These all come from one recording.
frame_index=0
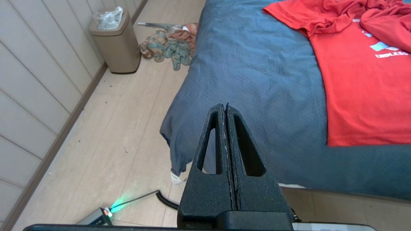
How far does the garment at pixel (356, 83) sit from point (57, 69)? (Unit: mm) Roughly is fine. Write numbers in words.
one thousand one hundred sixty-seven millimetres

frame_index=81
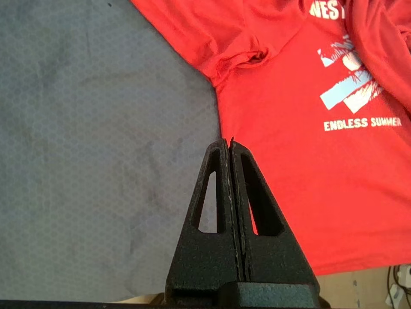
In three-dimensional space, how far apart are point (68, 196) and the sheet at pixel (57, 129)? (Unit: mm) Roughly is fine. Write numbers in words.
sixty-five millimetres

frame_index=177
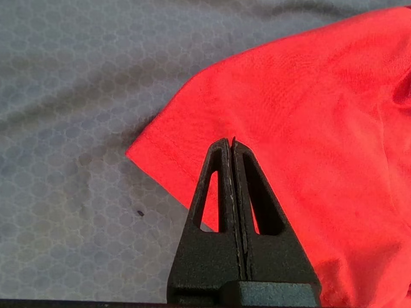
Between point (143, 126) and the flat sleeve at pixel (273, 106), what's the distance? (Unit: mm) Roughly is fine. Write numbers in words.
sixty-five millimetres

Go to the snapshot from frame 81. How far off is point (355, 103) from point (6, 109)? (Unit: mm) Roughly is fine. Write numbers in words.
three hundred ninety-eight millimetres

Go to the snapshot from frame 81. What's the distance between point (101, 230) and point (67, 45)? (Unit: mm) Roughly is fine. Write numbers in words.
one hundred eighty-four millimetres

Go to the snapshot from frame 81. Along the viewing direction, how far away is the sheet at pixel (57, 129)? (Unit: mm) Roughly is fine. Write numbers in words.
two hundred sixty-four millimetres

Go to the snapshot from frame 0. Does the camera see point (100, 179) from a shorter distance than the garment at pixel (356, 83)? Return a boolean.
false

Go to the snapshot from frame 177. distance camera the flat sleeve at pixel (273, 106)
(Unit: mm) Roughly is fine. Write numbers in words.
one hundred forty-one millimetres

